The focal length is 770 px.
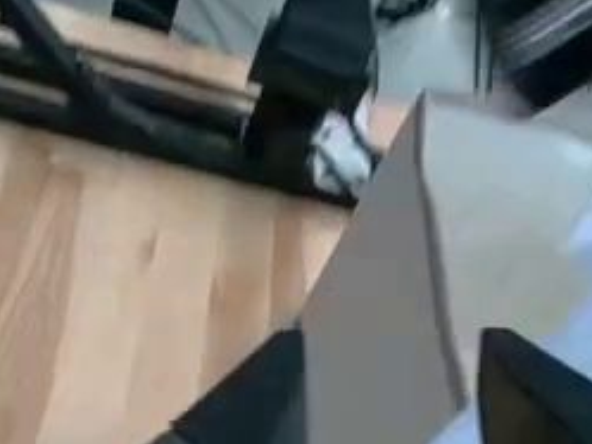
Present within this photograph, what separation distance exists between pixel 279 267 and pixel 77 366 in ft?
0.577

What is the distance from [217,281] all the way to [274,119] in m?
0.143

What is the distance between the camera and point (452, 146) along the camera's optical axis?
0.436m

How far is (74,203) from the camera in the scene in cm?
55.9

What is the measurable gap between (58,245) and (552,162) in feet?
1.079

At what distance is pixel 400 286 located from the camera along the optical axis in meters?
0.377

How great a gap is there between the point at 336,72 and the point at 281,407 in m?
0.494

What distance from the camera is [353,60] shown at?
55.4cm

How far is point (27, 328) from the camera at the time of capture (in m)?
0.476

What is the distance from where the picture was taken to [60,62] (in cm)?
55.6

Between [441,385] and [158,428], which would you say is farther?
[158,428]

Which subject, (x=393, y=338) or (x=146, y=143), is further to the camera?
(x=146, y=143)

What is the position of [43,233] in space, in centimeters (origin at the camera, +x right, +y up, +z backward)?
(-17.2, -0.8, -53.2)

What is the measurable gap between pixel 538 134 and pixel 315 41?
6.86 inches

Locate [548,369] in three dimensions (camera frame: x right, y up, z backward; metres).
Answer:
(0.030, -0.017, -0.089)

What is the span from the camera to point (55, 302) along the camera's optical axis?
49.7 centimetres

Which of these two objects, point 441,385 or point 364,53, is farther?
point 364,53

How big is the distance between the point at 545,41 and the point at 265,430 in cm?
11.8

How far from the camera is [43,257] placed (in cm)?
51.7

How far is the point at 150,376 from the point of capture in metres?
0.483

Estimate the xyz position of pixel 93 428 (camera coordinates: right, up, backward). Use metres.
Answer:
(-0.117, -0.120, -0.446)
